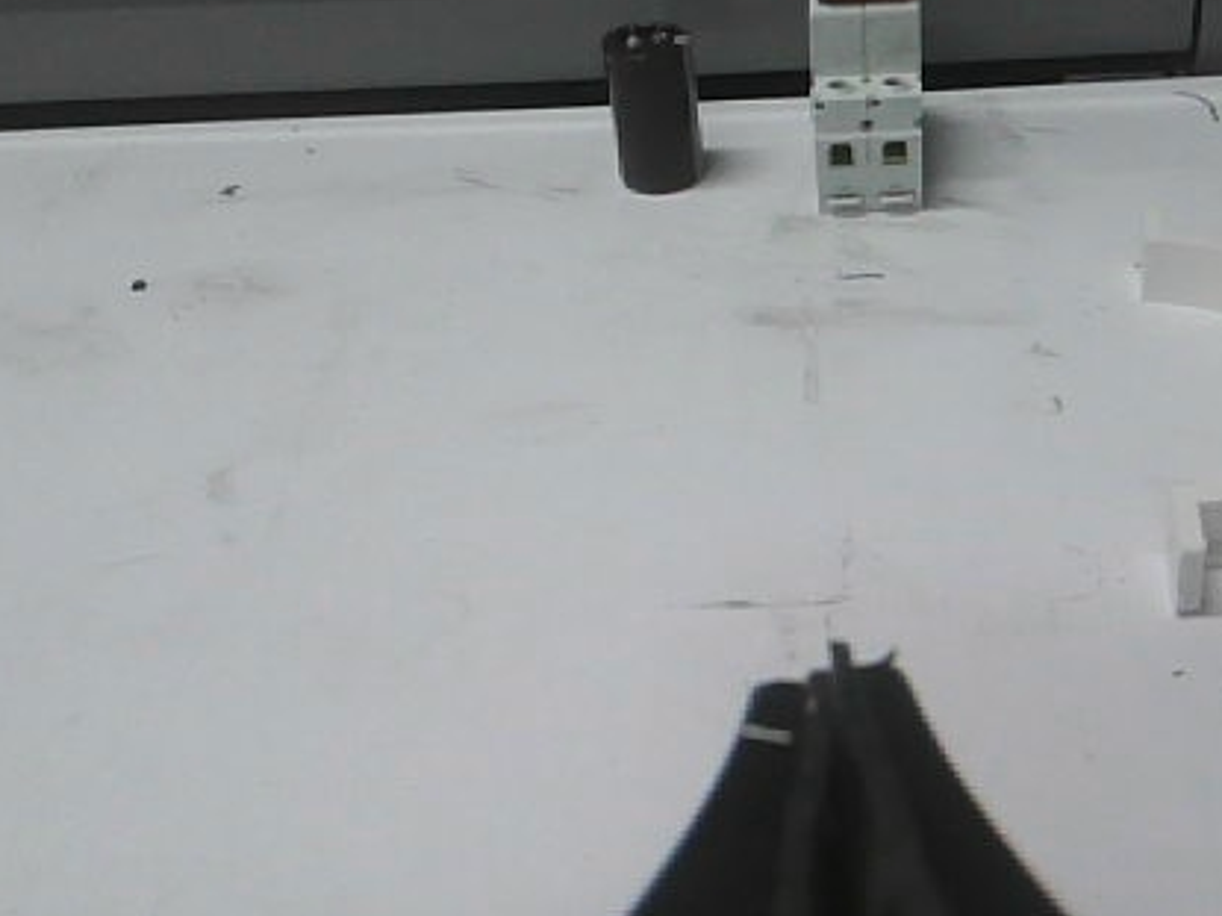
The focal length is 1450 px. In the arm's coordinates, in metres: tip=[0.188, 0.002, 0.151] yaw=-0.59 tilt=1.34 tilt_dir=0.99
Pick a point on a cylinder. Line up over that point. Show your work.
Cylinder: at (646, 57)
Spot straight below the gripper: below the picture
Offset right in the picture ≈ -0.063 m
Offset up in the picture ≈ 0.377 m
Picture right, in the arm's axes = (cos(yaw), sin(yaw)) = (cos(-0.59), sin(-0.59)) = (0.831, -0.556)
Picture up, in the arm's axes = (-sin(yaw), cos(yaw)) = (0.556, 0.831)
Move = offset right × picture right + offset up × picture up = -0.063 × (0.831, -0.556) + 0.377 × (0.556, 0.831) = (0.157, 0.348) m
Target = tip + move = (0.188, 0.002) + (0.157, 0.348) = (0.345, 0.350) m
Distance to move = √(0.157² + 0.348²) = 0.382 m
Already lined up (within 0.02 m)? 0.382 ≥ 0.02, so no
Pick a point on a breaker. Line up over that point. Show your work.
Breaker: at (867, 19)
Spot straight below the gripper: below the picture
Offset right in the picture ≈ 0.010 m
Offset up in the picture ≈ 0.365 m
Picture right, in the arm's axes = (cos(yaw), sin(yaw)) = (cos(-0.59), sin(-0.59)) = (0.831, -0.556)
Picture up, in the arm's axes = (-sin(yaw), cos(yaw)) = (0.556, 0.831)
Move = offset right × picture right + offset up × picture up = 0.010 × (0.831, -0.556) + 0.365 × (0.556, 0.831) = (0.211, 0.298) m
Target = tip + move = (0.188, 0.002) + (0.211, 0.298) = (0.399, 0.300) m
Distance to move = √(0.211² + 0.298²) = 0.365 m
Already lined up (within 0.02 m)? 0.365 ≥ 0.02, so no
